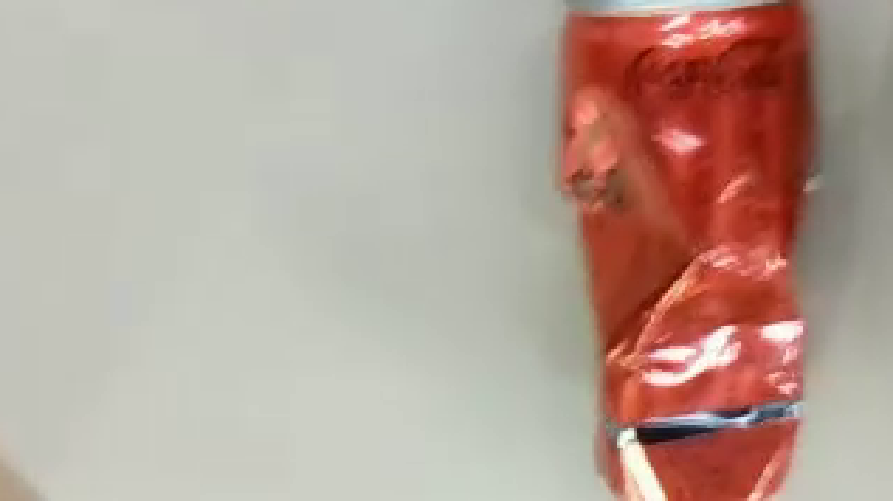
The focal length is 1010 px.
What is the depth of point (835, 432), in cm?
27.2
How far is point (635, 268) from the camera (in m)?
0.210
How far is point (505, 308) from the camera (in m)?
0.270
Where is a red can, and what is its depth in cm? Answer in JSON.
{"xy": [691, 237], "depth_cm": 19.9}
